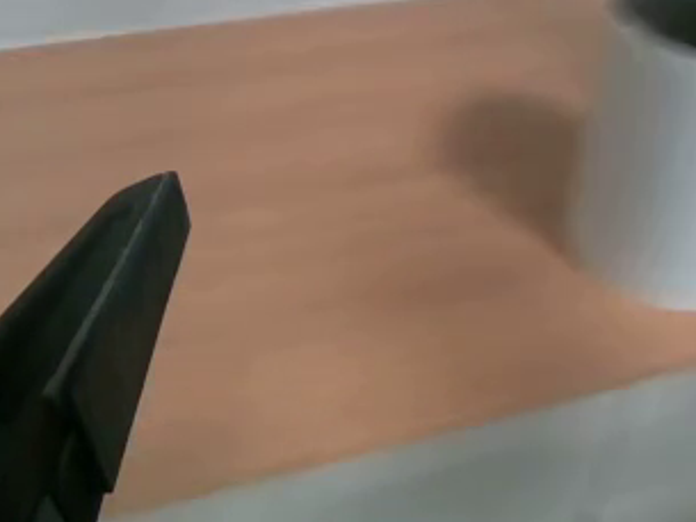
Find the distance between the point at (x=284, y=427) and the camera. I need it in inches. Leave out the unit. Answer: 18.1
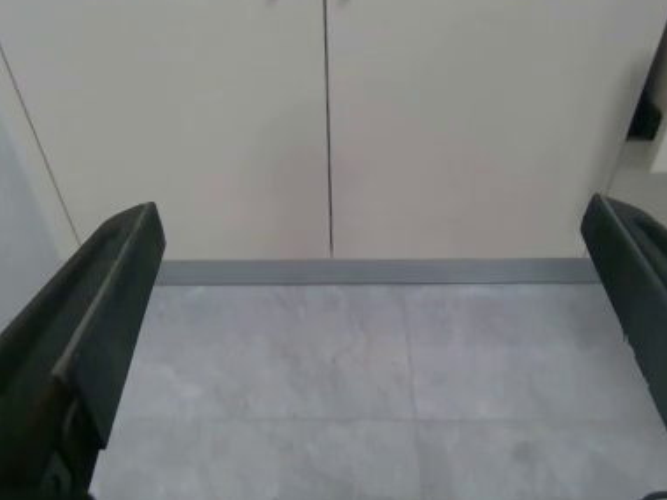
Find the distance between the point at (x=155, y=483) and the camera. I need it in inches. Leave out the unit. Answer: 30.2
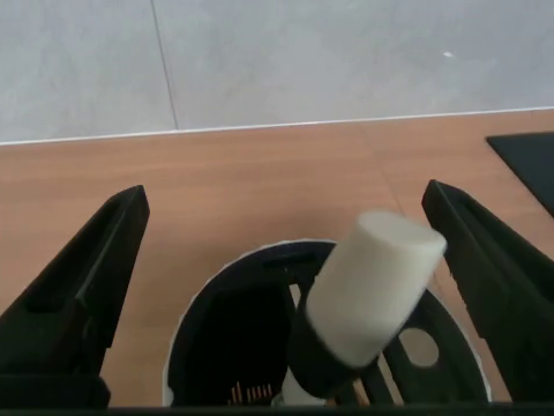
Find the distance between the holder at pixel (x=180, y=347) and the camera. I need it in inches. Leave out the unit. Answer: 6.9
